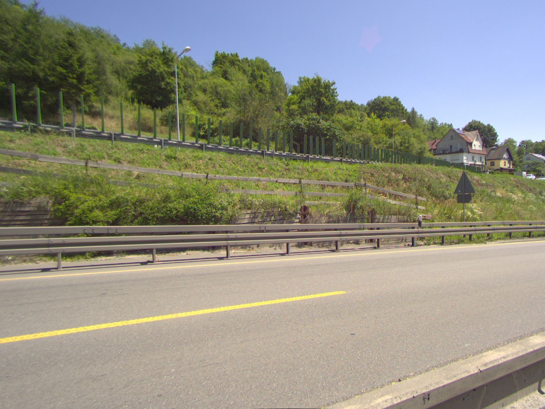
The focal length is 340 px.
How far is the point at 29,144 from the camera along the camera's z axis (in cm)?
1143

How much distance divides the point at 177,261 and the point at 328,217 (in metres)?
7.00

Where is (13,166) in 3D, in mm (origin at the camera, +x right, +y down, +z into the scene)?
(-7223, -1020, 9881)

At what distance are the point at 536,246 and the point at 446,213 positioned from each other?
7.09 meters

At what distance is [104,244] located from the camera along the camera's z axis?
7.99 m

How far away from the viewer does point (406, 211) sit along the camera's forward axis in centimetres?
1607

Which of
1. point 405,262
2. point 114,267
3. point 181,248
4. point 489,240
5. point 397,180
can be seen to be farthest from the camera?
point 397,180

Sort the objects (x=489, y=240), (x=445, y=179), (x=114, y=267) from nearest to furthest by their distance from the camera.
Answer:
1. (x=114, y=267)
2. (x=489, y=240)
3. (x=445, y=179)

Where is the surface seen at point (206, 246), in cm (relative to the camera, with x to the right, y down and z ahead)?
(-218, 135, 1126)

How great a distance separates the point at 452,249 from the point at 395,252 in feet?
8.24

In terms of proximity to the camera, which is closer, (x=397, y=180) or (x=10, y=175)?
(x=10, y=175)

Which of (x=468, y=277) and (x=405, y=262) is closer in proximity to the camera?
(x=468, y=277)

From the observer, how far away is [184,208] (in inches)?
415

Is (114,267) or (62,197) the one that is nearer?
(114,267)

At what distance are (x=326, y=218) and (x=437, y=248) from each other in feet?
14.2

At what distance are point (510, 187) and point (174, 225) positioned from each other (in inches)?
1524

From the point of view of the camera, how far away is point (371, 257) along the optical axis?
9.50m

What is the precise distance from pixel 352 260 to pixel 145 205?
6.15 m

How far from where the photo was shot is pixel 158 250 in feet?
33.7

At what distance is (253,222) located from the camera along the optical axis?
32.7 feet

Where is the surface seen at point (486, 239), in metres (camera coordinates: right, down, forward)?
(9.91, 1.55, 14.93)

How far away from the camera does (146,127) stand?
41.7 m

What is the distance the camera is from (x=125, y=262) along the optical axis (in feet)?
27.7
